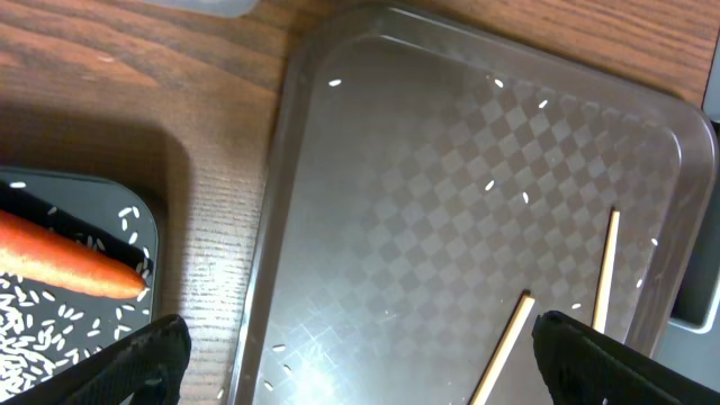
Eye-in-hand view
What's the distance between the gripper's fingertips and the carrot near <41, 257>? 0.165 m.
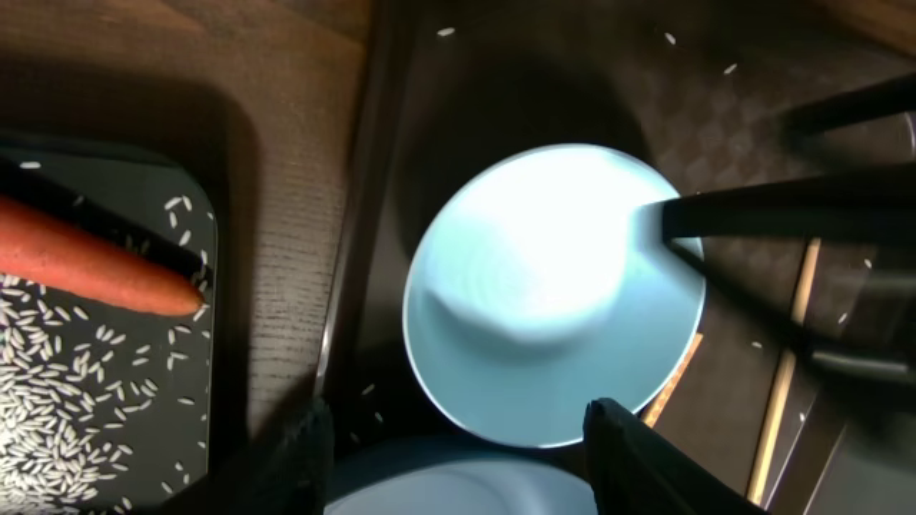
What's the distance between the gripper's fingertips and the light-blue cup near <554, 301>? 0.137 m.
